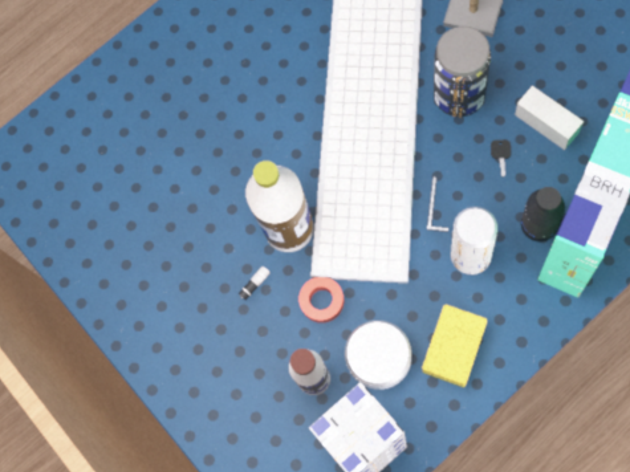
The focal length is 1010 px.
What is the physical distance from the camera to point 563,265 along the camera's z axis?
1.242 metres

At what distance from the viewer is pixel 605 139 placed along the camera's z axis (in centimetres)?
119.0

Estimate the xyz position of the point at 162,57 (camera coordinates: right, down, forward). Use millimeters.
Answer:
(-228, -267, 1501)

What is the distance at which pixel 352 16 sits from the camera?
4.824 feet

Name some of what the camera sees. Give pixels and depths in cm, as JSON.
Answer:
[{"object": "sponge", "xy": [454, 345], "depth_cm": 129.8}, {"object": "block", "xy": [548, 117], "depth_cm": 136.9}, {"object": "box", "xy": [360, 435], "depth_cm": 113.0}]

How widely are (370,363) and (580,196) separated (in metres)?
0.341

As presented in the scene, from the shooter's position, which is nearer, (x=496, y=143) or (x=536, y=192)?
(x=536, y=192)

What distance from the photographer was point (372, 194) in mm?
1388

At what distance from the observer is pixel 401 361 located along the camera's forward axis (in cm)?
129.9

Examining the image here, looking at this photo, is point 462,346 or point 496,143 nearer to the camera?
point 462,346

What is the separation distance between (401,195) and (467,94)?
0.163 m

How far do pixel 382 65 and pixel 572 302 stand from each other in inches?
16.71

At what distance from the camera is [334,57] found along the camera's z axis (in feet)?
4.780

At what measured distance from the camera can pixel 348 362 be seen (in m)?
1.308

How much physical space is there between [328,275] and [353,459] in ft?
1.014

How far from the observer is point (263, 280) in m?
1.377

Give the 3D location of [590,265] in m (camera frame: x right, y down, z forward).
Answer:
(0.325, 0.035, 1.194)
